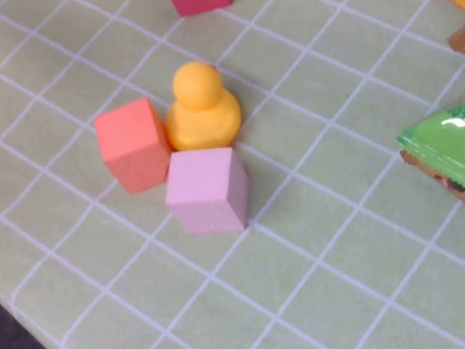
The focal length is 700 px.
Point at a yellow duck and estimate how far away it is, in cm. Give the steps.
Location: (205, 116)
Opposite edges: (172, 105), (238, 105)
Apparent size = 238 - 172 = 66 px
True size ≈ 3.9 cm
Depth = focal length × true size / apparent size = 700 × 3.9 / 66 = 41.4 cm
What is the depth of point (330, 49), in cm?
45.8
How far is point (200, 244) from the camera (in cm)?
41.5
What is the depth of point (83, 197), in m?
0.45
